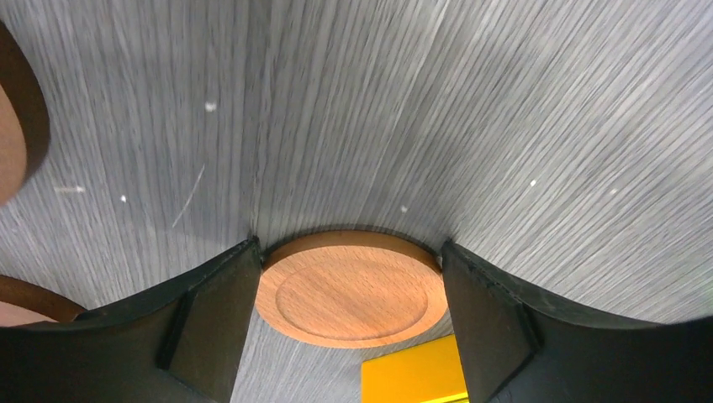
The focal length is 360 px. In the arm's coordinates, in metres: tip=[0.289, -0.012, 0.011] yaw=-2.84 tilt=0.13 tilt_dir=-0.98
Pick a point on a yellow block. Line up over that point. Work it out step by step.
Yellow block: at (414, 375)
Spot straight below the gripper: (350, 247)
Error right in the image ≈ 0.036 m
Error up in the image ≈ -0.092 m
Image right, in the arm's axes = (cos(yaw), sin(yaw)) = (cos(-2.84), sin(-2.84)) = (-0.955, -0.297)
Image up, in the arm's axes = (-sin(yaw), cos(yaw)) = (0.297, -0.955)
Move = error right × image right + error up × image up = 0.036 × (-0.955, -0.297) + (-0.092) × (0.297, -0.955) = (-0.062, 0.077) m
New position = tip + move = (0.289, -0.012) + (-0.062, 0.077) = (0.227, 0.065) m
Length of the move = √((-0.062)² + 0.077²) = 0.099 m
Lined up to begin with (within 0.02 m)? 0.099 ≥ 0.02, so no
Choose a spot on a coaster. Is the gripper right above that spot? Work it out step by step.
Coaster: at (352, 294)
Spot straight below the gripper: (350, 247)
Error right in the image ≈ 0.001 m
Error up in the image ≈ -0.027 m
Image right, in the arm's axes = (cos(yaw), sin(yaw)) = (cos(-2.84), sin(-2.84)) = (-0.955, -0.297)
Image up, in the arm's axes = (-sin(yaw), cos(yaw)) = (0.297, -0.955)
Move = error right × image right + error up × image up = 0.001 × (-0.955, -0.297) + (-0.027) × (0.297, -0.955) = (-0.009, 0.025) m
New position = tip + move = (0.289, -0.012) + (-0.009, 0.025) = (0.280, 0.013) m
Length of the move = √((-0.009)² + 0.025²) = 0.027 m
Lined up (within 0.02 m)? 0.027 ≥ 0.02, so no
